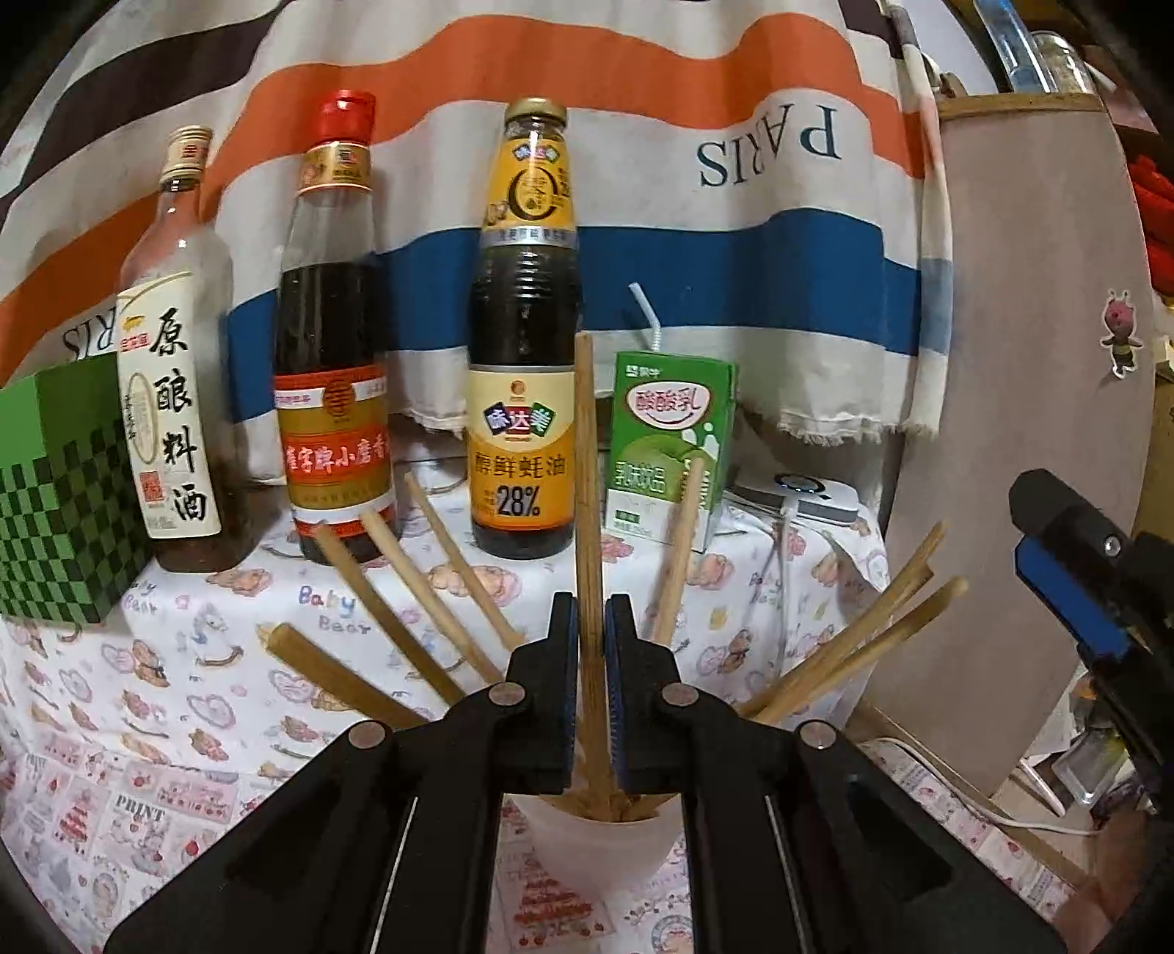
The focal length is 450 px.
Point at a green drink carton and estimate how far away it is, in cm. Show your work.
Position in the image: (674, 402)
Edge pixels: (663, 542), (677, 355)
Size in pixels = √((677 − 663)² + (542 − 355)²) = 188 px
Real size ≈ 10.6 cm
Depth = focal length × real size ÷ size in pixels = 450 × 10.6 ÷ 188 = 25.4 cm
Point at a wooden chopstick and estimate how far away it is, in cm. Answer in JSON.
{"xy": [393, 627], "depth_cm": 12.8}
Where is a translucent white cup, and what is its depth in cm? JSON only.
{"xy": [596, 859], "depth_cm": 14.4}
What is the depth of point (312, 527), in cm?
20.4
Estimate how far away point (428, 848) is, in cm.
4.3
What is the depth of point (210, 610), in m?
0.165
